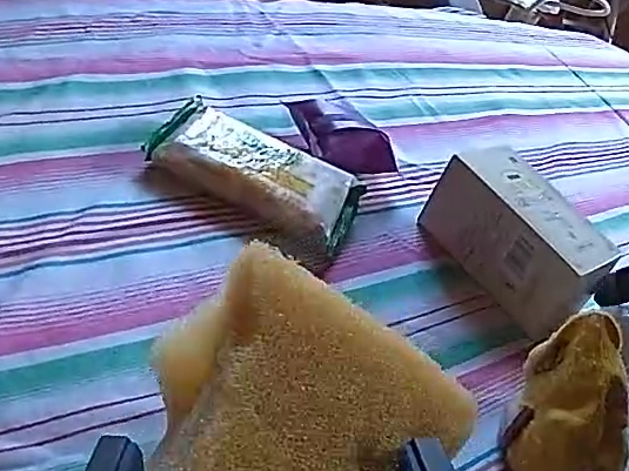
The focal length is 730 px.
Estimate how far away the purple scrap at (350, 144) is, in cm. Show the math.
Real size ~ 6.6 cm
Endpoints: (298, 101), (385, 174)
Size in the image = sqrt((385 - 298)**2 + (174 - 101)**2) = 114 px
Distance = focal length * real size / size in the image = 730 * 6.6 / 114 = 42.3 cm
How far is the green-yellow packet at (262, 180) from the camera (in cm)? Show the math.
Real size ~ 11.1 cm
Endpoints: (166, 122), (348, 232)
Size in the image = sqrt((348 - 166)**2 + (232 - 122)**2) = 213 px
Distance = focal length * real size / size in the image = 730 * 11.1 / 213 = 38.0 cm
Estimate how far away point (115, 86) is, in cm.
40.9
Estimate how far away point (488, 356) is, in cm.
34.4
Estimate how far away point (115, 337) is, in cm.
28.4
